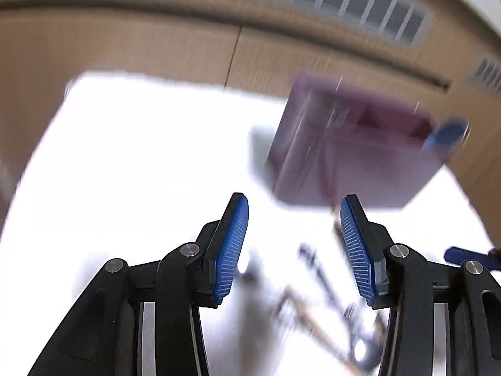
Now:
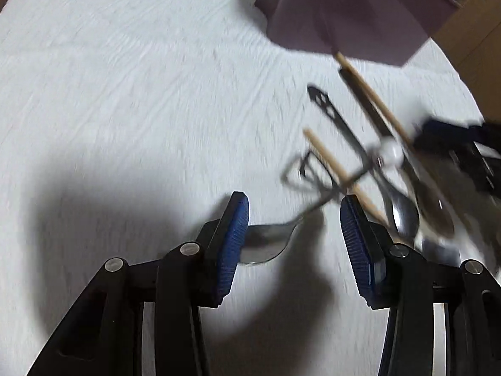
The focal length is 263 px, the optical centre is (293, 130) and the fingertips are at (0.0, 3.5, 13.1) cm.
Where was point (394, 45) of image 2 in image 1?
[397, 189]
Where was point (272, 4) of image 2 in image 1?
[280, 158]
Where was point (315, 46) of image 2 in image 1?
[315, 200]
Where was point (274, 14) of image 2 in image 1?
[281, 170]
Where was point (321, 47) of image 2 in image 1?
[320, 201]
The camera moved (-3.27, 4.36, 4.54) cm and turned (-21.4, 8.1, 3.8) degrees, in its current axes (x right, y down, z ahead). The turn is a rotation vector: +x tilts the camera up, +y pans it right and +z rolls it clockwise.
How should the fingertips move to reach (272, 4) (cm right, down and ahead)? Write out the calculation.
Match in image 1: (280, 158)
Lens distortion: too large to triangulate
Depth: about 20.5 cm
Right of the camera: about -1.8 cm
Down from the camera: about -10.8 cm
From the fingertips = (right, down, depth) - fingertips = (-1.8, -10.8, 20.5) - (0.0, 3.5, 13.1) = (-1.8, -14.3, 7.4) cm
Between the fingers? no
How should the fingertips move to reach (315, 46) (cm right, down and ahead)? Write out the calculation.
Match in image 1: (315, 200)
Lens distortion: too large to triangulate
Depth: about 21.0 cm
Right of the camera: about 1.9 cm
Down from the camera: about -7.0 cm
From the fingertips = (right, down, depth) - fingertips = (1.9, -7.0, 21.0) - (0.0, 3.5, 13.1) = (1.9, -10.5, 7.9) cm
Between the fingers? no
